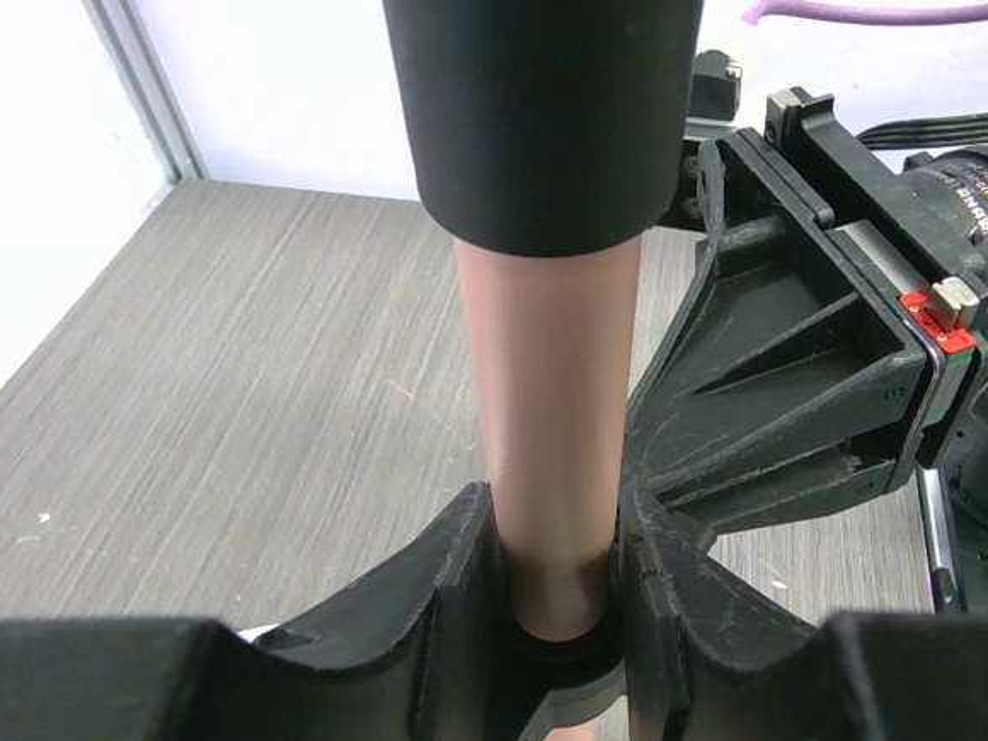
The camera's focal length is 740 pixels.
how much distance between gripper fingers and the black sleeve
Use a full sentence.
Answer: The black sleeve lies roughly 0.098 metres from the fingertips.
